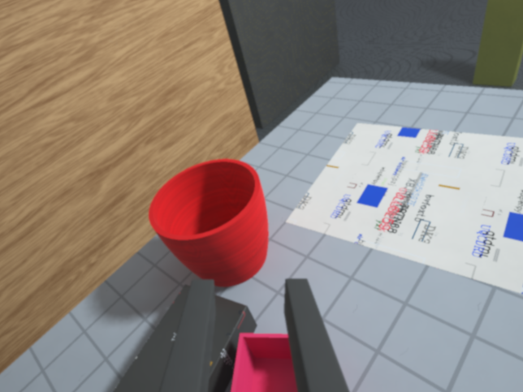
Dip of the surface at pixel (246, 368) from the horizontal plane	90 degrees
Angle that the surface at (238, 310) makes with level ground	1 degree
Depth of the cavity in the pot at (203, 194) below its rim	91 mm
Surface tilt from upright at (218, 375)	0 degrees
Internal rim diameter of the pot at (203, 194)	100 mm
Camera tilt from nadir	50 degrees
